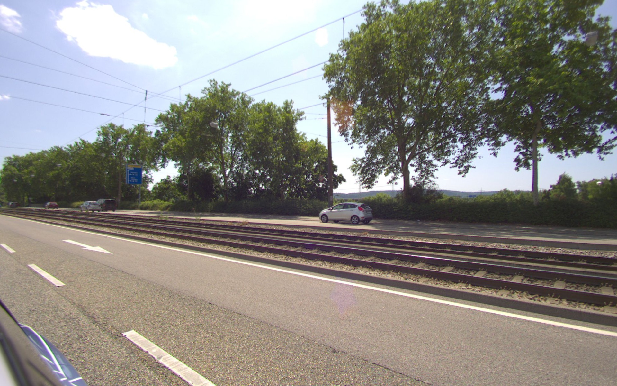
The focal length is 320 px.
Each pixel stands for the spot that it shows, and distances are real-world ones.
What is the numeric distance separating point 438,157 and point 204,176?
108ft

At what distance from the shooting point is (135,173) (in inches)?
2241

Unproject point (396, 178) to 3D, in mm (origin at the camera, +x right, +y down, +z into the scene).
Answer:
(8908, -1226, 30764)

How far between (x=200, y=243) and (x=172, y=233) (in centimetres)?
456

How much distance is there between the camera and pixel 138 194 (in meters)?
69.3

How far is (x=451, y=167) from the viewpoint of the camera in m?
25.9

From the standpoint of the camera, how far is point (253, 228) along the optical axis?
55.4ft

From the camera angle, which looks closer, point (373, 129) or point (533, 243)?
point (533, 243)

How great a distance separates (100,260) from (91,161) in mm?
63349

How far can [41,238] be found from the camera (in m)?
13.6

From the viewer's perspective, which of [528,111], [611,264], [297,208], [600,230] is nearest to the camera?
[611,264]

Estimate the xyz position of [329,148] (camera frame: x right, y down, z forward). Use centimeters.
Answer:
(250, -410, 3117)

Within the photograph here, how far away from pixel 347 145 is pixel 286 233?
1676cm

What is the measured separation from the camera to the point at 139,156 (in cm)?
6360

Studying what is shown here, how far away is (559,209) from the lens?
1973 centimetres

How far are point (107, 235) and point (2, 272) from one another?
7.94 metres

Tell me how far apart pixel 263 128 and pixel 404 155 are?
49.9 feet

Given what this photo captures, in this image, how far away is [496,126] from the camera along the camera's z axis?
23.7 meters

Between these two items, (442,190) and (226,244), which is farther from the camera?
(442,190)

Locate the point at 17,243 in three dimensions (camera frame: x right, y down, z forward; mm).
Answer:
(-10455, 1840, 11719)

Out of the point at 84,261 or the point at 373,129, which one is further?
the point at 373,129

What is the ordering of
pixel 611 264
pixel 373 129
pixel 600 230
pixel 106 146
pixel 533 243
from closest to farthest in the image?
1. pixel 611 264
2. pixel 533 243
3. pixel 600 230
4. pixel 373 129
5. pixel 106 146

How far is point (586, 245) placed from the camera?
927cm
